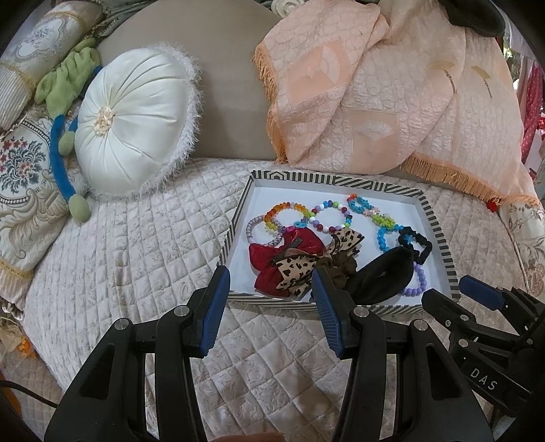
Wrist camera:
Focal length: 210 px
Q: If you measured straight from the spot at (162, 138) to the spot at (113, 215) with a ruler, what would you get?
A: 200 millimeters
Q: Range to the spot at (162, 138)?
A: 342 millimeters
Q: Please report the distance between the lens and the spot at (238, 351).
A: 201 millimeters
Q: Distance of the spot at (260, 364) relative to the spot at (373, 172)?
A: 406 millimeters
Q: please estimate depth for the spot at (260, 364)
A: 191 millimeters
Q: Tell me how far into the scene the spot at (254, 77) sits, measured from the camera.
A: 374 millimeters
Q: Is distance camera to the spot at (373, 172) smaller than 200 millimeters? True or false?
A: false
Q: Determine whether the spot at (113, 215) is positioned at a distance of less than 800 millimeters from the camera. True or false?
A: true
